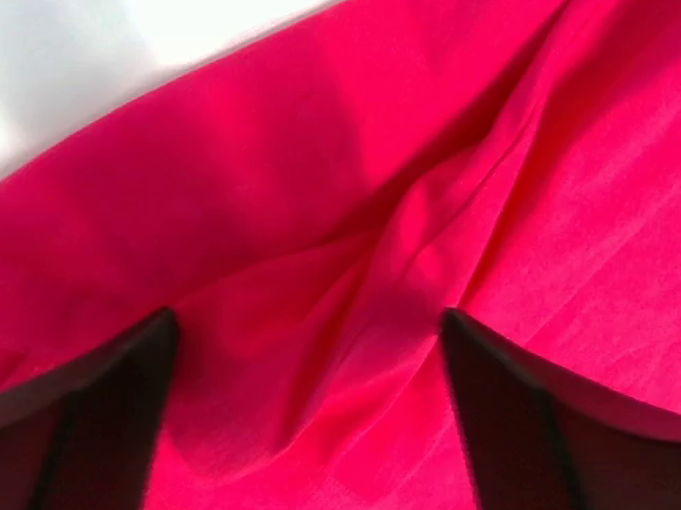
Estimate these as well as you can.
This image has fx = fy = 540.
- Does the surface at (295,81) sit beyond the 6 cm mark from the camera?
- yep
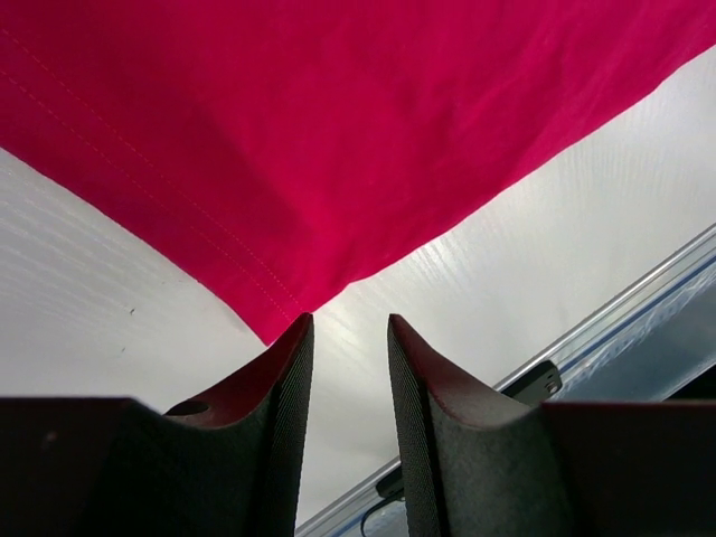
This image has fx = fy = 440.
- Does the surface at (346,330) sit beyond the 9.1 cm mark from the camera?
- yep
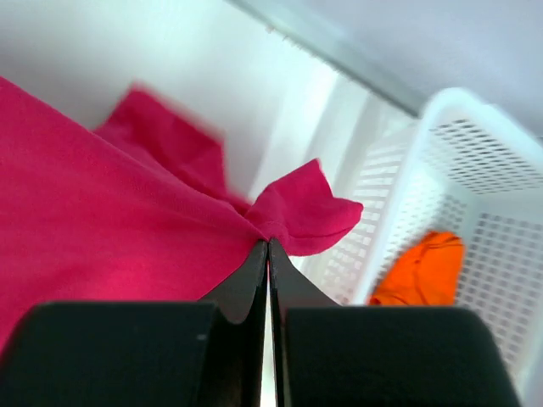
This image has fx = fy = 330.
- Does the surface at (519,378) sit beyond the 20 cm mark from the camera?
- yep
